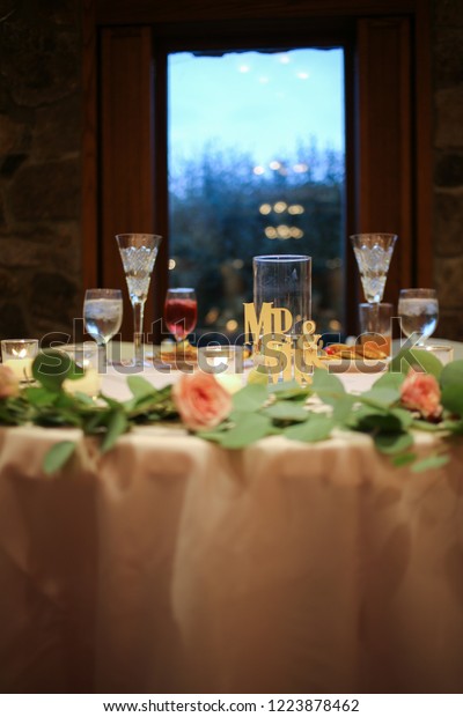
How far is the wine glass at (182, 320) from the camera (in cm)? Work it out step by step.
Endpoints: (179, 288), (179, 345)
True size ≈ 13.0 cm
Apparent size = 345 - 288 = 57 px
Focal length ≈ 710 px
Distance = focal length * true size / apparent size = 710 * 13.0 / 57 = 161.9 cm
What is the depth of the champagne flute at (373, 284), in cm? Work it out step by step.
Endpoints: (373, 232), (373, 331)
True size ≈ 21.7 cm
Apparent size = 331 - 232 = 99 px
Distance = focal length * true size / apparent size = 710 * 21.7 / 99 = 155.6 cm
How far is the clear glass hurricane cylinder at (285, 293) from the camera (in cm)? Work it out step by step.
Endpoints: (291, 254), (292, 335)
True size ≈ 12.7 cm
Apparent size = sqrt((292 - 291)^2 + (335 - 254)^2) = 81 px
Distance = focal length * true size / apparent size = 710 * 12.7 / 81 = 111.3 cm
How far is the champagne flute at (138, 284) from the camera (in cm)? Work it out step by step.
Endpoints: (138, 233), (138, 371)
True size ≈ 28.3 cm
Apparent size = 371 - 233 = 138 px
Distance = focal length * true size / apparent size = 710 * 28.3 / 138 = 145.6 cm
